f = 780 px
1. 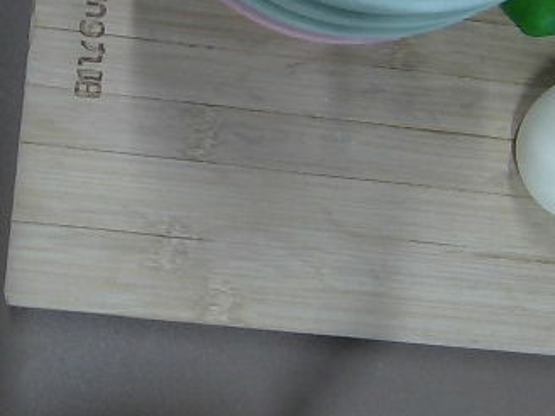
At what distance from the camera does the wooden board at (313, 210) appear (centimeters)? 31.4 cm
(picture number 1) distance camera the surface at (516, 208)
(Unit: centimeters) 32.9 cm
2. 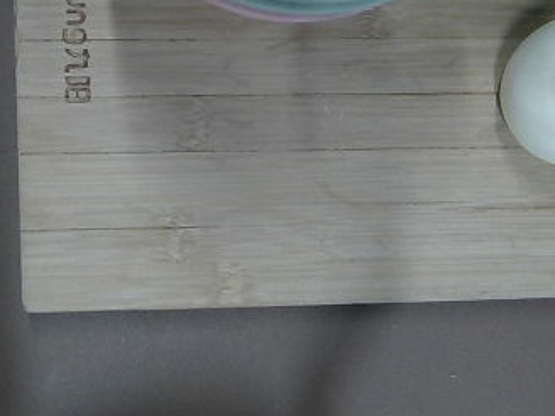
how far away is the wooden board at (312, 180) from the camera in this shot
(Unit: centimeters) 32.1 cm
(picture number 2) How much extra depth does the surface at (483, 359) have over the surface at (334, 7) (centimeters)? 12.7 cm
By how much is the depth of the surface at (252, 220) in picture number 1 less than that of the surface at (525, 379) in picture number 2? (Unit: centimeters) 5.2 cm
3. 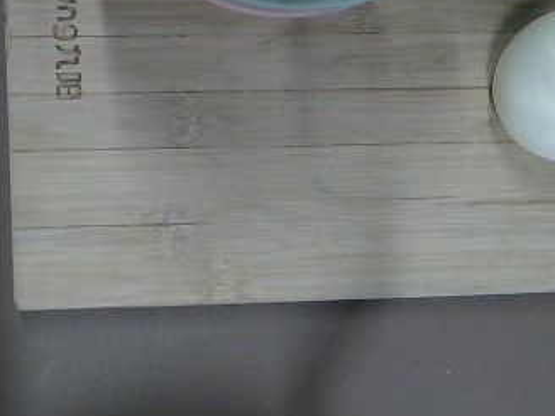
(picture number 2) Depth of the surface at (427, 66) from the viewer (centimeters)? 32.1 cm
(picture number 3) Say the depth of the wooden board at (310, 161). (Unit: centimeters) 31.9 cm
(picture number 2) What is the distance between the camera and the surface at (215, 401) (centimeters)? 34.2 cm
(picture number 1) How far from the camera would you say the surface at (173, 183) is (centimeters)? 30.3 cm
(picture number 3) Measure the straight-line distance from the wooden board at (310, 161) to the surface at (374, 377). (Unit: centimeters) 10.1 cm
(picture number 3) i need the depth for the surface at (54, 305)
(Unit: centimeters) 30.9 cm
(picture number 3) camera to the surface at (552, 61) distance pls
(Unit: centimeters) 30.1 cm
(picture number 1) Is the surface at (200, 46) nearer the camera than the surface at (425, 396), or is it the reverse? the surface at (200, 46)
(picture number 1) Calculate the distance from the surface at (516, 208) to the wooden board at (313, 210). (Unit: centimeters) 8.2 cm
